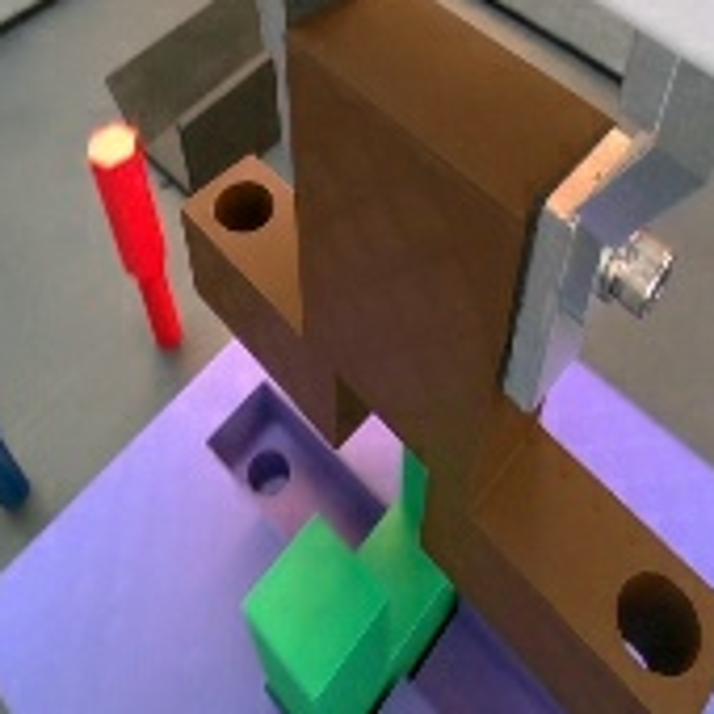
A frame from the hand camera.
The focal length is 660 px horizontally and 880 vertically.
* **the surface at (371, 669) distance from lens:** 0.202 m.
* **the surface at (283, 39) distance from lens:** 0.140 m.
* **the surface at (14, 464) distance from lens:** 0.318 m.
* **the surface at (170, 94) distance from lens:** 0.449 m.
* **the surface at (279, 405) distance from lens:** 0.292 m.
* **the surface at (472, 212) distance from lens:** 0.117 m.
